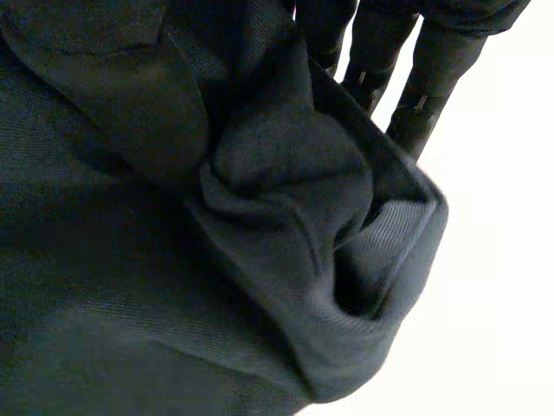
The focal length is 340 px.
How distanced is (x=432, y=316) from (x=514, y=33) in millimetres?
536

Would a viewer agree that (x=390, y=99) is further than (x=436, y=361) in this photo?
Yes

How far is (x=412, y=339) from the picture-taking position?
0.499m

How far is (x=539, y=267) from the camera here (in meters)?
0.520

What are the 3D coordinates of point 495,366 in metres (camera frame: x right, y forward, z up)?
(0.320, 0.488, -0.232)

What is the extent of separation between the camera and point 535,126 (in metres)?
0.576

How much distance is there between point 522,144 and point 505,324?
0.975 feet

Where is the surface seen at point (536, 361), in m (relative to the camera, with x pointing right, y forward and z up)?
(0.379, 0.488, -0.226)

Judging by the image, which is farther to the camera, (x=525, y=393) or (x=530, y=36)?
(x=530, y=36)

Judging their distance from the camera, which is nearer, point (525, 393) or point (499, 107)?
point (525, 393)

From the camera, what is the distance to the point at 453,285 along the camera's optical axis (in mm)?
516

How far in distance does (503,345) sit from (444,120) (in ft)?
1.195

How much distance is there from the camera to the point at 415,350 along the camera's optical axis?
49.5 centimetres

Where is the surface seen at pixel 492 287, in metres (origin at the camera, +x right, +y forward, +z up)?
(0.332, 0.514, -0.125)

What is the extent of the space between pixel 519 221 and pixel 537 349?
0.190 metres

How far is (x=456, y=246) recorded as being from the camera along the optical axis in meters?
0.530

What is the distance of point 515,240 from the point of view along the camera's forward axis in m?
0.530

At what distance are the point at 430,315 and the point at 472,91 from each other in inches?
15.40

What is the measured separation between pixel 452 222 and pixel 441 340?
18.0 cm

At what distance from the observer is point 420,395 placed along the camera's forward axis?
481 millimetres

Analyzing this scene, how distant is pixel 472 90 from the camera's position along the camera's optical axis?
594 mm
